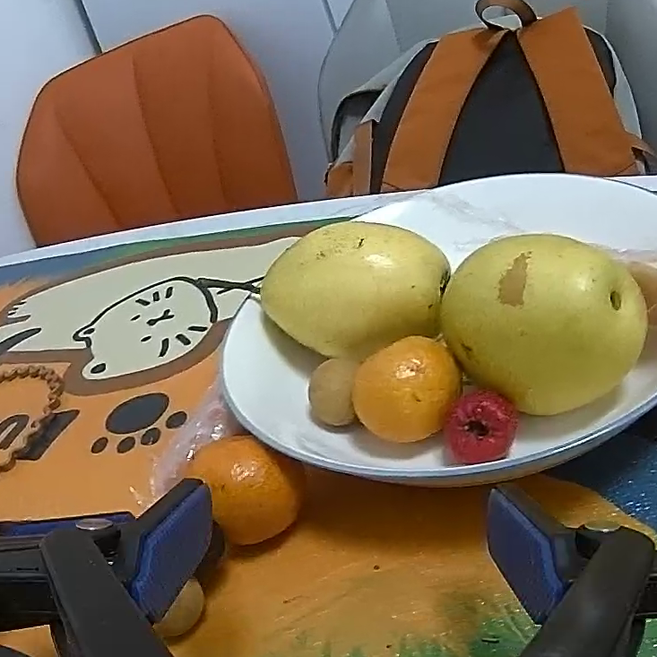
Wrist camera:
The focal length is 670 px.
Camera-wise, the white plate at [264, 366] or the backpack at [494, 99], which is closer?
The white plate.
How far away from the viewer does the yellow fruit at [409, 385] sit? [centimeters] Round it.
22 cm.
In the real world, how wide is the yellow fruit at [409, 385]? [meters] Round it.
0.04 m.
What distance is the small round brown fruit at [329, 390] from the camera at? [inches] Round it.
10 in.
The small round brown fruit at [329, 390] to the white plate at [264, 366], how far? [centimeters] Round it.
4 cm.
